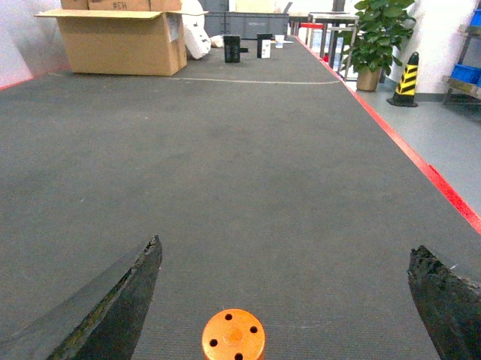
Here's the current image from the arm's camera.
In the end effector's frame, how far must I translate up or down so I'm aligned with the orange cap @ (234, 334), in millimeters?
136 down
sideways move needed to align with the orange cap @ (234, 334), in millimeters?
17 to the left
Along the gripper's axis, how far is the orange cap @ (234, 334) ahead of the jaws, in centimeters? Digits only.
5.9
